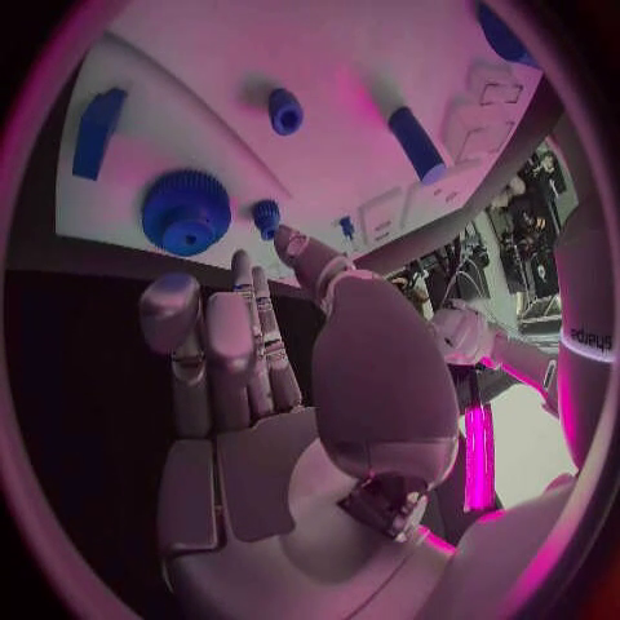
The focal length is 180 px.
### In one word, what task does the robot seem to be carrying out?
Assembly

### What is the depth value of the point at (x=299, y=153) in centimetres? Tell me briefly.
Its depth is about 9.0 cm.

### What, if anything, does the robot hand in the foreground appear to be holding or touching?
The hand isn't clearly holding anything, though its thumb is at or very near a small blue part.

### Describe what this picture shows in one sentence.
A fisheye view shows a robotic hand with jointed fingers reaching toward a white surface with blue gears and other blue parts on it, under pinkish lighting.

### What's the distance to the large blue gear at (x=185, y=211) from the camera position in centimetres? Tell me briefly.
8.2 cm, roughly.

